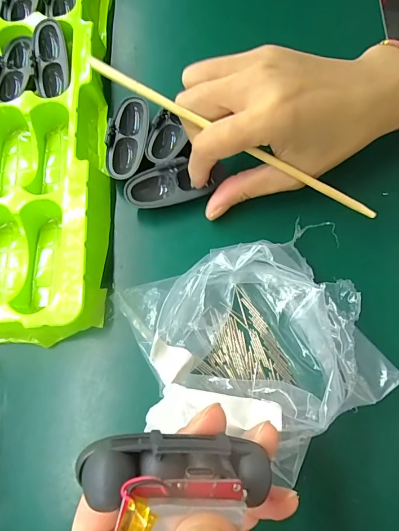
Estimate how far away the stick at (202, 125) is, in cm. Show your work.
Edge pixels: (87, 60), (375, 217)
True span ≈ 19.3 cm
Span in the image = √((375 - 87)² + (217 - 60)²) = 328 px
Focal length ≈ 360 px
Depth = focal length · true span / span in the image = 360 · 19.3 / 328 = 21.2 cm
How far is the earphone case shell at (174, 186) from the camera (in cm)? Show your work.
Edge pixels: (124, 195), (224, 168)
True span ≈ 7.0 cm
Span in the image = √((224 - 124)² + (195 - 168)²) = 104 px
Depth = focal length · true span / span in the image = 360 · 7.0 / 104 = 24.2 cm
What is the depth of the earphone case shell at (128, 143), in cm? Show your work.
Edge pixels: (134, 97), (120, 180)
True span ≈ 6.0 cm
Span in the image = √((134 - 120)² + (180 - 97)²) = 84 px
Depth = focal length · true span / span in the image = 360 · 6.0 / 84 = 25.7 cm
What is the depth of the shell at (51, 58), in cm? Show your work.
Edge pixels: (47, 18), (53, 97)
True span ≈ 5.8 cm
Span in the image = √((53 - 47)² + (97 - 18)²) = 79 px
Depth = focal length · true span / span in the image = 360 · 5.8 / 79 = 26.4 cm
